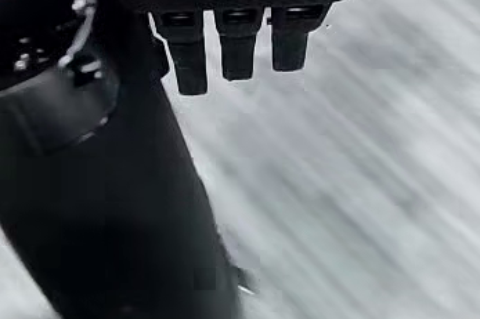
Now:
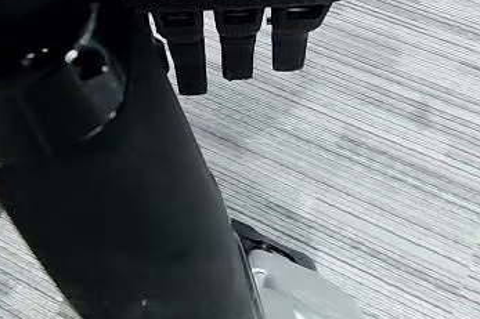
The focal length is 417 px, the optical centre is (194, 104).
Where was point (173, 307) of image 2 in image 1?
on the gripper
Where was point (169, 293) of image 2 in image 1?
on the gripper
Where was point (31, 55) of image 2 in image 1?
on the gripper
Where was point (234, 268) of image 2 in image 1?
on the gripper
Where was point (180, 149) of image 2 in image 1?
on the gripper
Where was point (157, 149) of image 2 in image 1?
on the gripper
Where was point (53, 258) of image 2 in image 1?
on the gripper
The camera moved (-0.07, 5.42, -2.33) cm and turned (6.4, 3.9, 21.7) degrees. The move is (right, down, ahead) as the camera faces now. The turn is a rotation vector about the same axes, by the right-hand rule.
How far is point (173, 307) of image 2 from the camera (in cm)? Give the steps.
In image 1: it moves with the camera, so can't triangulate
Depth ≈ 7.7 cm
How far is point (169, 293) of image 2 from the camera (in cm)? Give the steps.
In image 1: it moves with the camera, so can't triangulate
Depth ≈ 7.5 cm
